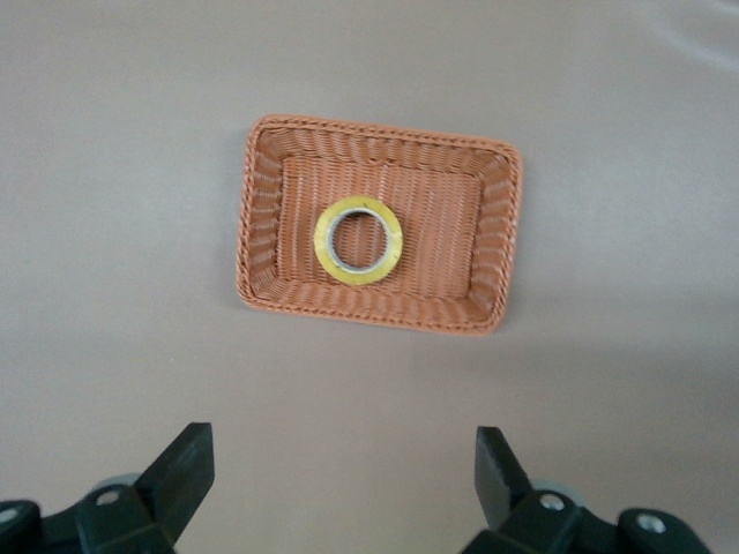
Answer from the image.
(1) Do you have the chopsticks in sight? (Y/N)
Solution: N
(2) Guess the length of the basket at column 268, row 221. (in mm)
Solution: 344
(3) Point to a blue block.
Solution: Not in frame
